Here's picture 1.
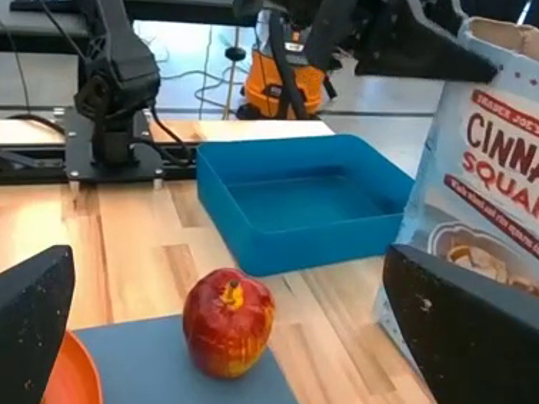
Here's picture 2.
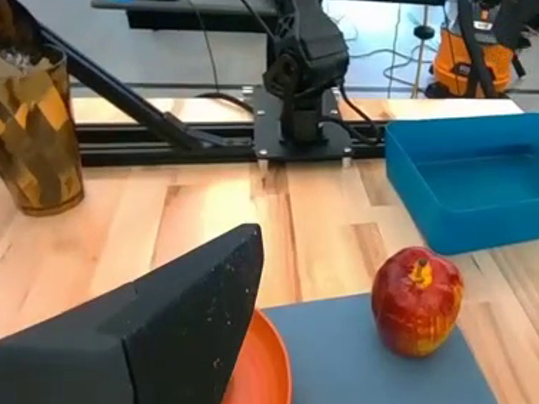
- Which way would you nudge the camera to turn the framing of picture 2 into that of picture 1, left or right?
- Right.
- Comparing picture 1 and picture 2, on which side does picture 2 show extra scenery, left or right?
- Left.
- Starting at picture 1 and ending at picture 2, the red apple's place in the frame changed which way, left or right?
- Right.
